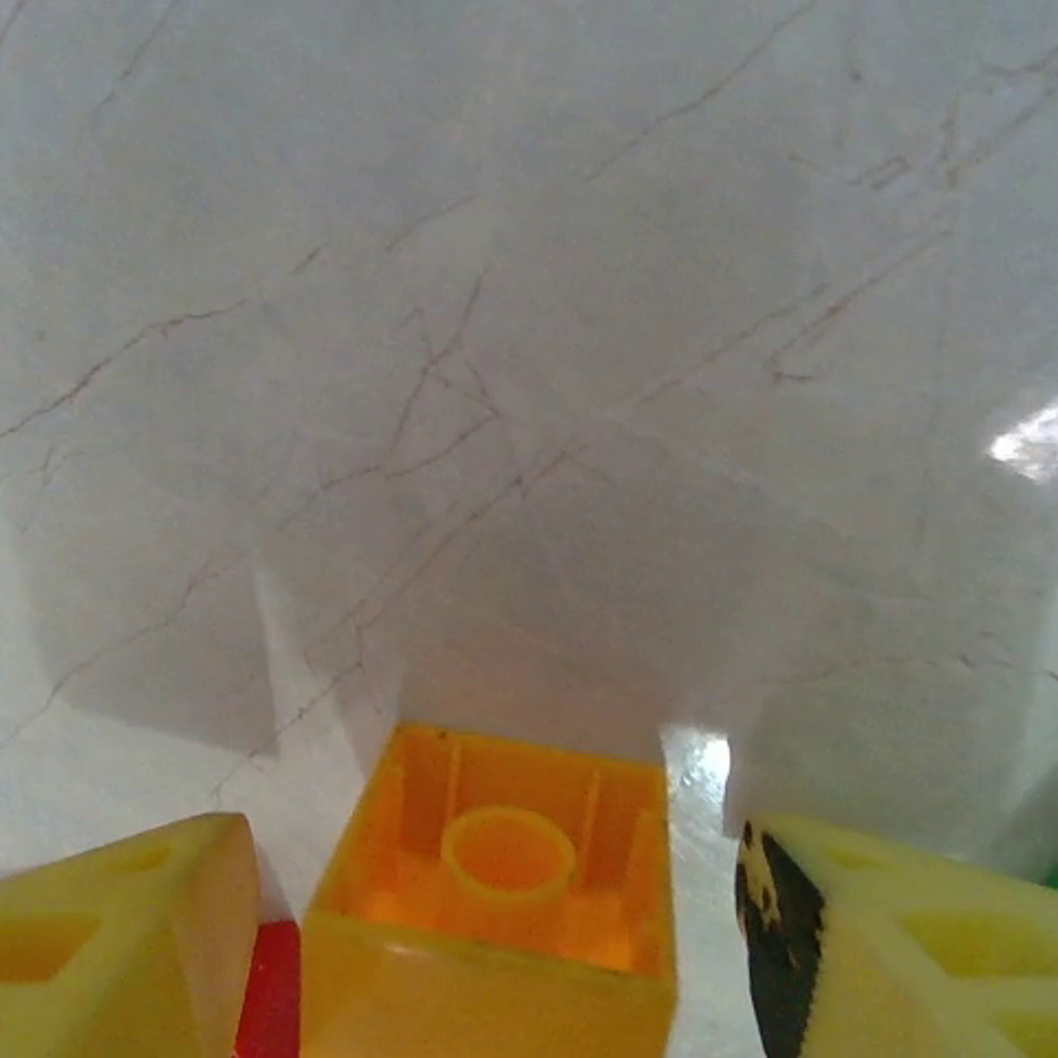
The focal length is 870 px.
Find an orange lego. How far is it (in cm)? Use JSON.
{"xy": [488, 920], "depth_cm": 8.0}
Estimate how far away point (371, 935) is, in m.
0.072
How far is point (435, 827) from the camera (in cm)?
9.5
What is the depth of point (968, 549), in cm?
8.4
